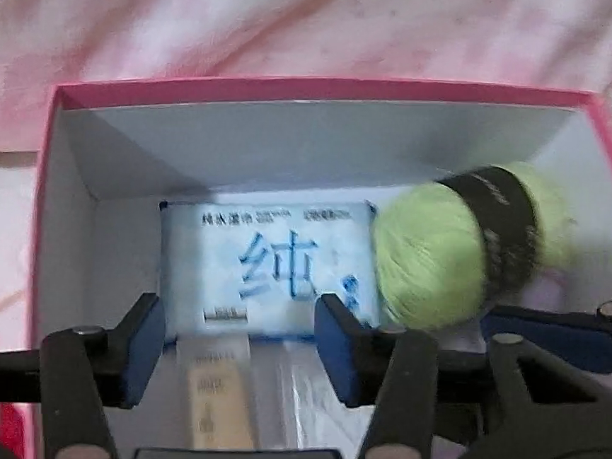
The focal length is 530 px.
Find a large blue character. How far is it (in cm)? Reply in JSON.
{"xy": [257, 274], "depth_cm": 27.5}
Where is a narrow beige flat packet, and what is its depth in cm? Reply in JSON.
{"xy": [219, 404], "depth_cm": 22.7}
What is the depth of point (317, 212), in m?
0.29
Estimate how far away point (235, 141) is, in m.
0.26
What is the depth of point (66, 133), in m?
0.23
